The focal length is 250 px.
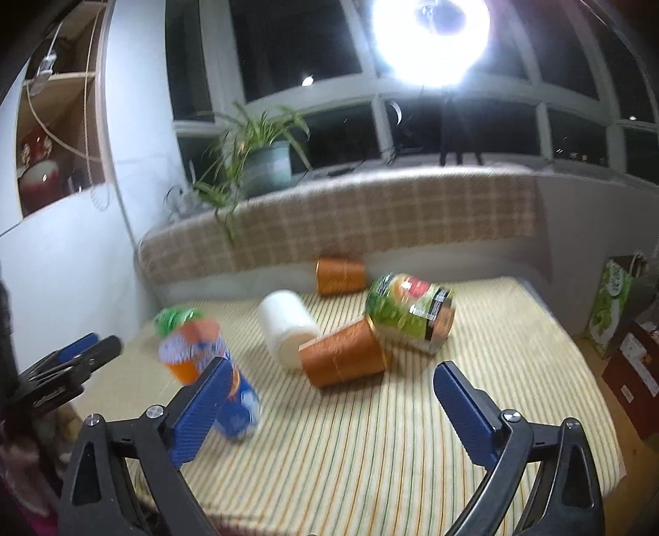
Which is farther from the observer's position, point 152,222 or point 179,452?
point 152,222

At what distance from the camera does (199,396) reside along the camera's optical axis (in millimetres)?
74

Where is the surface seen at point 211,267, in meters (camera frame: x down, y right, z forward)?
(-0.004, -0.269, 0.534)

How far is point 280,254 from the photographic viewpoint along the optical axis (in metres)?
0.495

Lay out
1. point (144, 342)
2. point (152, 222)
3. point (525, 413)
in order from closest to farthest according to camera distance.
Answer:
point (525, 413)
point (144, 342)
point (152, 222)

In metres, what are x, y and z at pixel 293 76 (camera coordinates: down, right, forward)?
(-0.931, -0.174, 0.966)

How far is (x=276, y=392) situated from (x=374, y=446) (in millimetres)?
139

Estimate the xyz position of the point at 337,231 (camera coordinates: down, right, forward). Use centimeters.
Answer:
(-6.5, 1.5, 45.5)

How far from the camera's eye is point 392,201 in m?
0.415

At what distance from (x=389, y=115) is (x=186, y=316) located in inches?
44.48

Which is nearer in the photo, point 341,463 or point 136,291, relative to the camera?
point 341,463

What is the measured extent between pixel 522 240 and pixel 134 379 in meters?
0.778

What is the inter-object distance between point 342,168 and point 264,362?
100.7 cm

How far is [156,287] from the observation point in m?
0.598

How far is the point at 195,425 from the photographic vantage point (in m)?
0.066

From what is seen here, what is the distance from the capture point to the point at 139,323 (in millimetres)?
542

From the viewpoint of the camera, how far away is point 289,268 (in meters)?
0.510

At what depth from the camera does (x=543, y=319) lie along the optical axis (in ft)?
0.874

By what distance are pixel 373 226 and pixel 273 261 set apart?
0.210m

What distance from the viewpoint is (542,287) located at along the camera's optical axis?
1.382ft

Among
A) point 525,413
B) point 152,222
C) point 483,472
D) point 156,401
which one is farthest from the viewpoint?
point 152,222

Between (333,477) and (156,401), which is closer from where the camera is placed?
(333,477)

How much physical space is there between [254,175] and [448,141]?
44.0 centimetres
